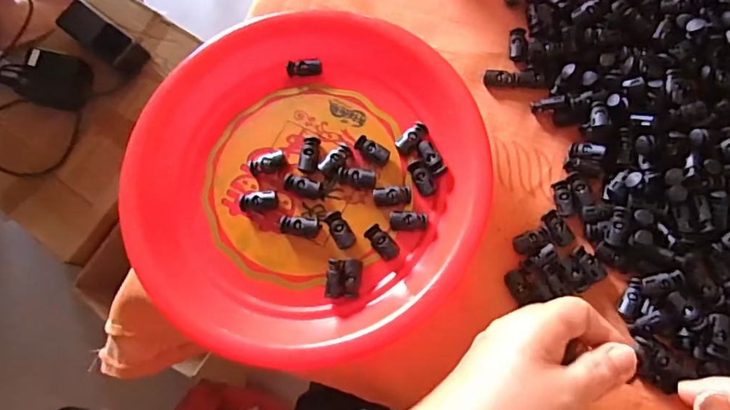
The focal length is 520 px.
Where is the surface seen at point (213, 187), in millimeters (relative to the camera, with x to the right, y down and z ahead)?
(-114, -13, 404)

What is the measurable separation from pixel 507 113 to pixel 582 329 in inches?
7.20

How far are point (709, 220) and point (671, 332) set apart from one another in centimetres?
8.1

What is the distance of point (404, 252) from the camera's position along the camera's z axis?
376mm

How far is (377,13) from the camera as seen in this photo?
44.4cm

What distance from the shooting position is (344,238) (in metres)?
0.373

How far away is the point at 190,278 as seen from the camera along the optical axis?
14.70 inches

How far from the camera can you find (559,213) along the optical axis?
14.70 inches

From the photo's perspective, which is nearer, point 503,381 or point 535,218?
point 503,381

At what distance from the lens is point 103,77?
820 millimetres

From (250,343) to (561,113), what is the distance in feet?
0.920

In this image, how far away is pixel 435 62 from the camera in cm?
38.4

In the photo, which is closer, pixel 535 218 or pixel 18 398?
pixel 535 218

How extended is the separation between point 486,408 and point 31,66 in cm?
83.8

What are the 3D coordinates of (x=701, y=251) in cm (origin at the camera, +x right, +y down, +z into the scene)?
(23.3, 3.2, 34.8)

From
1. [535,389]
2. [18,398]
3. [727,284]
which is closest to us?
[535,389]

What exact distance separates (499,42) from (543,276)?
0.196 metres

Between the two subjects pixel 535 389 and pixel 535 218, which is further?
pixel 535 218

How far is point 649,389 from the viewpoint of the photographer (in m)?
0.339

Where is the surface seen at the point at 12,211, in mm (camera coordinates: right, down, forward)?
(-529, 9, 821)

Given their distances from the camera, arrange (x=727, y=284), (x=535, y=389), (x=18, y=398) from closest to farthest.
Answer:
(x=535, y=389) < (x=727, y=284) < (x=18, y=398)

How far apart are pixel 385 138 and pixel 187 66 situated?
0.527 ft

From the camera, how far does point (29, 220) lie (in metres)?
0.834
